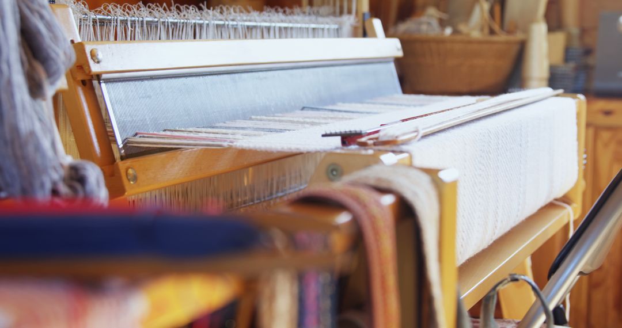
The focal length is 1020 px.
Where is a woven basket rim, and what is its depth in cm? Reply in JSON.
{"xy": [459, 38], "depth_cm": 392.8}
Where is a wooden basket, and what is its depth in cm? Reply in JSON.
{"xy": [458, 63], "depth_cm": 401.5}
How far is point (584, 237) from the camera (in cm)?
235.6
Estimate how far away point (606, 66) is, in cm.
413.3
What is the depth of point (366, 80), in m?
3.244
